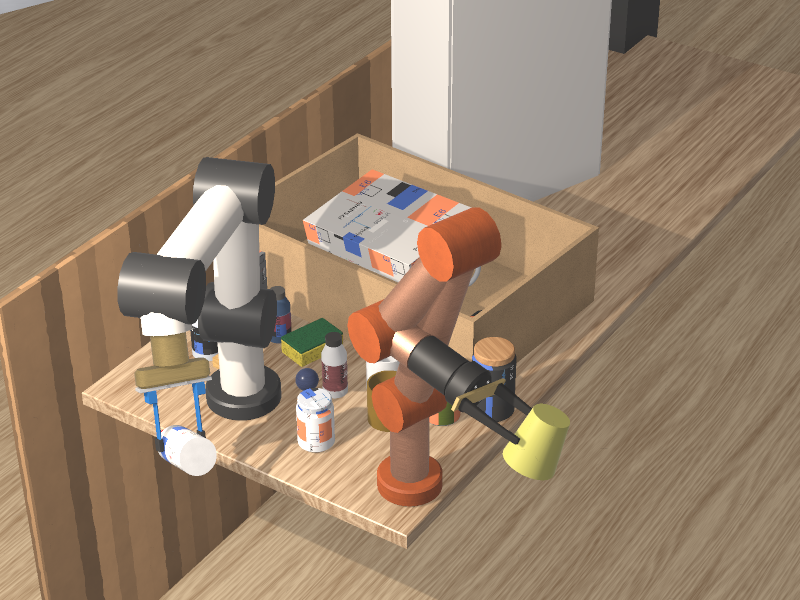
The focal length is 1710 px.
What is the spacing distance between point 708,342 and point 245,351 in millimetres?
2052

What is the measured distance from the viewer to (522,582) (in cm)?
394.3

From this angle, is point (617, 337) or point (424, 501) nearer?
point (424, 501)

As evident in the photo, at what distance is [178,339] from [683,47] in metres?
2.008

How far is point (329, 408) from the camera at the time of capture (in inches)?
115.63

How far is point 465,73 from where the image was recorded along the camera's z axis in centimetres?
337.2

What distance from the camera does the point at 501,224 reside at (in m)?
3.409

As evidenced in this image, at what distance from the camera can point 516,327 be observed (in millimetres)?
3138

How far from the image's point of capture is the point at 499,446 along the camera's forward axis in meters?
3.011

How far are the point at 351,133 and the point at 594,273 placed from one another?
0.892 m

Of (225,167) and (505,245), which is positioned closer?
(225,167)

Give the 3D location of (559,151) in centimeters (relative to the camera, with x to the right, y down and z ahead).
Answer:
(34.0, -31.6, 364.5)

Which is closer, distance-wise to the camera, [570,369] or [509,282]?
[570,369]

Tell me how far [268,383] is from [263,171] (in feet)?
1.432

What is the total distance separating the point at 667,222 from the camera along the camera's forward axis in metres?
3.595

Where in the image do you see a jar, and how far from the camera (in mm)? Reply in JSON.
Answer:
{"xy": [315, 420], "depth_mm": 2929}

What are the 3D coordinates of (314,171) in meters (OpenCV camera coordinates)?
(-0.174, -0.262, 3.482)

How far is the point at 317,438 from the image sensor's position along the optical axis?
2.952m
